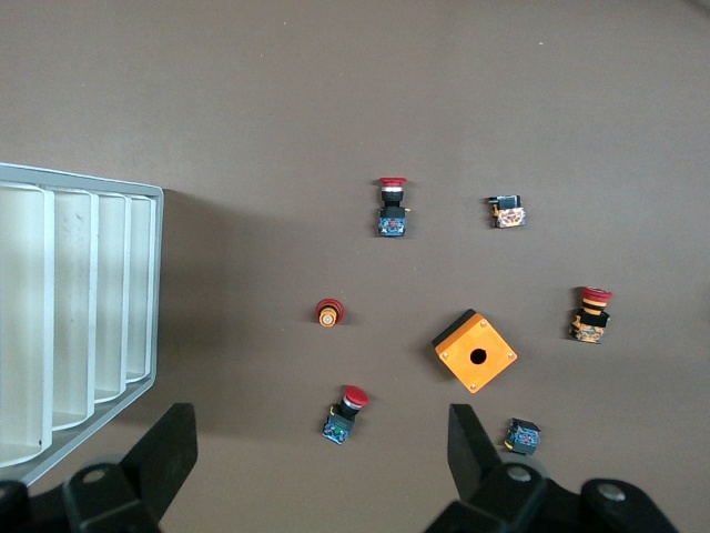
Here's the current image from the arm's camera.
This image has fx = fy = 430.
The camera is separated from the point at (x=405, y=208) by 58.8 cm.
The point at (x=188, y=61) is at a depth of 56.8 cm.
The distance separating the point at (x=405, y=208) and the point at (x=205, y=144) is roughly 28.5 cm.
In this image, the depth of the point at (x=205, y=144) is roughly 58.2 cm.
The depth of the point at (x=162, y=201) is 59.0 cm.
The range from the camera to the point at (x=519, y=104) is 57.8 cm.
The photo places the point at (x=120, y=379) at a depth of 53.1 cm.
